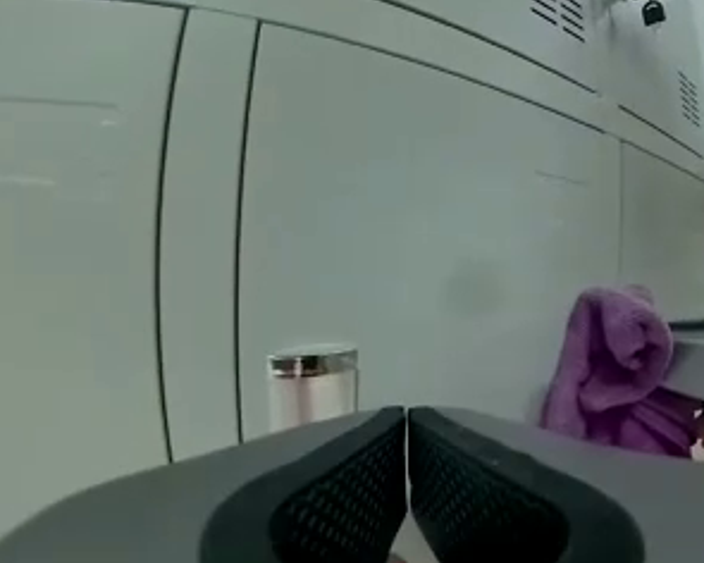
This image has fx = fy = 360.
distance from camera to the surface at (146, 139)? Report lengths in inches. Round it. Tell me briefly.
Around 5 in.
What's the camera's distance to the surface at (404, 106)? Report lengths in inches. Round it. Answer in a sentence.
I'd estimate 6 in.
what depth is the surface at (275, 120) at
Report lengths in inches. Round it. Answer in a sentence.
Its depth is about 5 in.
